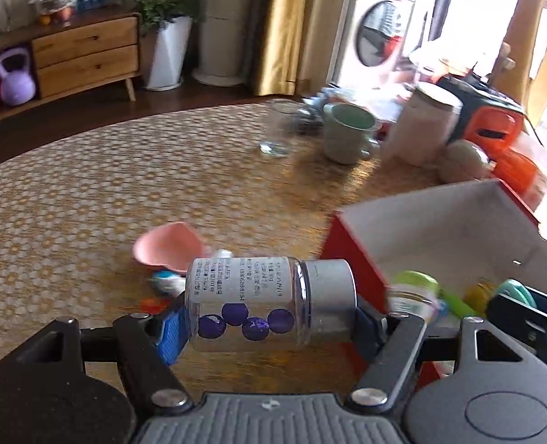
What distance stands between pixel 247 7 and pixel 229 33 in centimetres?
16.8

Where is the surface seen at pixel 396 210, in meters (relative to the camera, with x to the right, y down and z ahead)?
(0.122, -0.012, 0.326)

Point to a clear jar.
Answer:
(255, 304)

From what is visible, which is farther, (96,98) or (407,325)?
(96,98)

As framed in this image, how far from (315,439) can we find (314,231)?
0.376 meters

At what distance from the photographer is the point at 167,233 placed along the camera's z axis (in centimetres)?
36.4

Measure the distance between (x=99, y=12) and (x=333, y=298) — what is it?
1.734 meters

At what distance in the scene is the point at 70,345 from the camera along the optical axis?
73 mm

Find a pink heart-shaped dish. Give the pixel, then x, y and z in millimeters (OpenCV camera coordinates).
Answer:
(166,247), at (-115, 28, 357)

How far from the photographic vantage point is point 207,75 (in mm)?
1751

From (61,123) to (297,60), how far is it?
1233 millimetres

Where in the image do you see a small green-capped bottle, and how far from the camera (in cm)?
[412, 293], 29.2 cm

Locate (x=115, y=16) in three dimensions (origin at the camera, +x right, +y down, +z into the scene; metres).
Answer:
(-0.702, -0.913, 1.200)

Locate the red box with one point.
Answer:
[446,231]

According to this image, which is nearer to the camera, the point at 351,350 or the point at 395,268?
the point at 351,350

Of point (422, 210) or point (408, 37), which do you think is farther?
point (408, 37)

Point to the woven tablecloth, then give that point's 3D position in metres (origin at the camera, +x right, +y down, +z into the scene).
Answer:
[45,208], at (-0.302, -0.016, 0.381)

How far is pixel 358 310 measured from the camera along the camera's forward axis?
11.9cm

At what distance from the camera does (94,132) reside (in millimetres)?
513

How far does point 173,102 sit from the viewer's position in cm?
158.1

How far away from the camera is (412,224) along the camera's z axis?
359 millimetres

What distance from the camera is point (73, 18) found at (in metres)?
1.173
